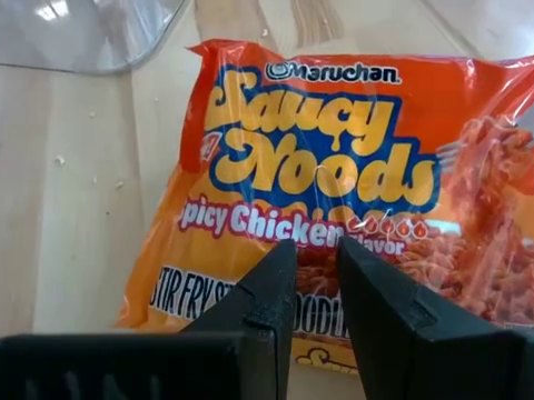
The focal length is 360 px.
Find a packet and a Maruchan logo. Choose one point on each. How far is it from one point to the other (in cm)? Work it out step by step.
Packet: pixel (379, 149), depth ≈ 11.1 cm
Maruchan logo: pixel (357, 72), depth ≈ 12.0 cm
Gap in the image plane ≈ 2.7 cm
Depth gap = 12.0 − 11.1 = 0.9 cm
Distance = √(gap in the image plane² + depth gap²) = √(2.7² + 0.9²) = 2.8 cm
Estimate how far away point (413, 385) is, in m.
0.062
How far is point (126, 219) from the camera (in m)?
0.140
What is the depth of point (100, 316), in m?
0.123
